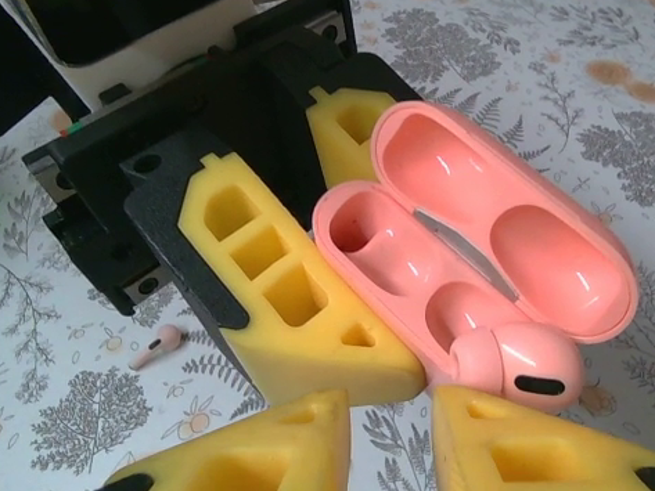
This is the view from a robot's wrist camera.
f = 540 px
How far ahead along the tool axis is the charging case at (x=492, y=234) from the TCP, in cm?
The charging case at (x=492, y=234) is 2.2 cm ahead.
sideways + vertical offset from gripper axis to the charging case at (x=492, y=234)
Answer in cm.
The gripper should go 2.0 cm right and 2.3 cm up.
